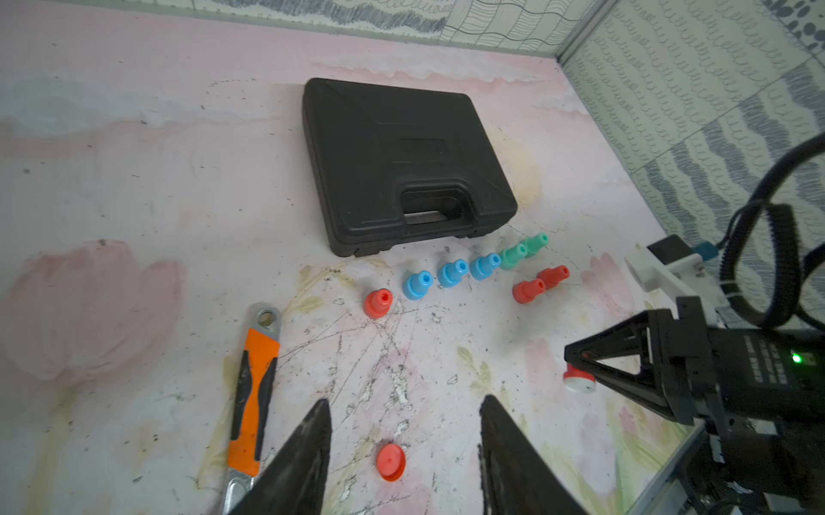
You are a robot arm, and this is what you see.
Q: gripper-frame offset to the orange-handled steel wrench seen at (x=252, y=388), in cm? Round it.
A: 13 centimetres left, 11 centimetres down, 10 centimetres forward
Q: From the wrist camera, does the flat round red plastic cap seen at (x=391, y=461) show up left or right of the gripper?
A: Left
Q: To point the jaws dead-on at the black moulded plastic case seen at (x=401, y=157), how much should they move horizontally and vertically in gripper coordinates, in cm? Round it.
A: 1 centimetre left, 3 centimetres up
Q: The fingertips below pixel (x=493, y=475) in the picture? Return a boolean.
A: False
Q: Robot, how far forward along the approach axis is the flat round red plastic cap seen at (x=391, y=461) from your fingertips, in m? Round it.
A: Approximately 0.09 metres
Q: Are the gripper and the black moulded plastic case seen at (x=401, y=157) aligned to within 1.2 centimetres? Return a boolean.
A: False
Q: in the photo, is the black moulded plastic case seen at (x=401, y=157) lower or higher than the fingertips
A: Higher
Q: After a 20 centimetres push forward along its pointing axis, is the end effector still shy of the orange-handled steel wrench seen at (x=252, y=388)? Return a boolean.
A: False
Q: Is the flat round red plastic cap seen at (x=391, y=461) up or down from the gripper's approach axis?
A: Down
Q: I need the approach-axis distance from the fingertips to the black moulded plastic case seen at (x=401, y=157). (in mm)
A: Approximately 265 millimetres
